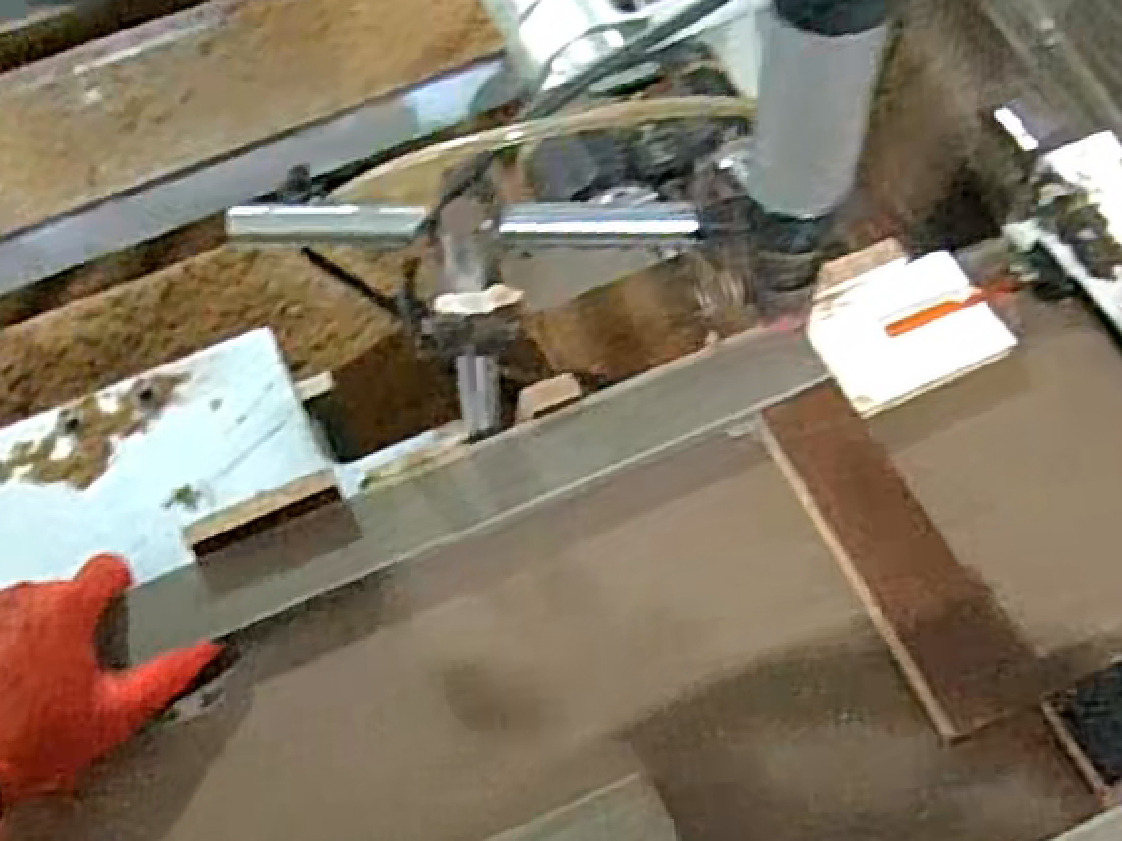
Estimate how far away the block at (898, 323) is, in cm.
64.9
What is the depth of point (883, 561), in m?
0.594
